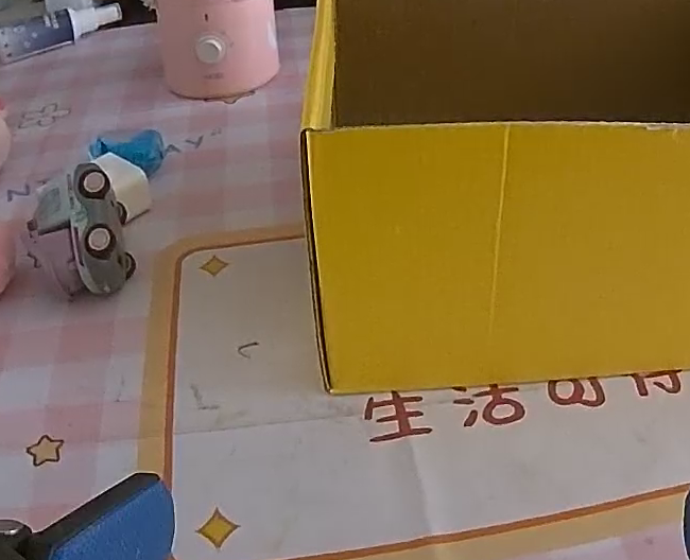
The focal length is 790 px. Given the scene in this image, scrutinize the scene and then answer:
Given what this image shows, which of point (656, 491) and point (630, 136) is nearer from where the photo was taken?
point (630, 136)

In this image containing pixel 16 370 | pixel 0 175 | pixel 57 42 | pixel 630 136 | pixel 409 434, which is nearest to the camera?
pixel 630 136

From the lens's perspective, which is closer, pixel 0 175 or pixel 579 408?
pixel 579 408

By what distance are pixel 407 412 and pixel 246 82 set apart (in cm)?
31.5

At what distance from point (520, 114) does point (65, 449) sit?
0.318m

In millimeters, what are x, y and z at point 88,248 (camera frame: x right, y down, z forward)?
(-116, -14, 344)

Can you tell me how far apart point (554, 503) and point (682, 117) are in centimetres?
29.5

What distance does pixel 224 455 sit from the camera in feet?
0.954

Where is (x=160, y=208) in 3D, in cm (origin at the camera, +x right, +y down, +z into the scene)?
(-10.2, -3.9, 43.0)

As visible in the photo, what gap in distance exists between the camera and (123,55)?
621mm

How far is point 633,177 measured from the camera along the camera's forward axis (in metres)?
0.249

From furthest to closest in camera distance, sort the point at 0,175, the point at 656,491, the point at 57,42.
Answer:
the point at 57,42, the point at 0,175, the point at 656,491

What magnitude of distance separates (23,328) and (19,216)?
0.107 meters

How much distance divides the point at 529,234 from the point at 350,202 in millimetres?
62

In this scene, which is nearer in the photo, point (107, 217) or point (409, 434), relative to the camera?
point (409, 434)

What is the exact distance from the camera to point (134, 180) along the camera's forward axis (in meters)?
0.416

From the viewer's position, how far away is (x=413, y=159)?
0.246 meters

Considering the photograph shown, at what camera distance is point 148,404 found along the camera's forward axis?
0.313 meters

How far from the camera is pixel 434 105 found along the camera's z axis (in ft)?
1.505

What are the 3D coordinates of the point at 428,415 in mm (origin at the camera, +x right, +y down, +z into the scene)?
(32, 52, 300)

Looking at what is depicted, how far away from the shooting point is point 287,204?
424mm

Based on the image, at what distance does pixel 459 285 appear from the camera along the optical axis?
27.9 cm

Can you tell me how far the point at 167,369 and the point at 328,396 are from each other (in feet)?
0.233
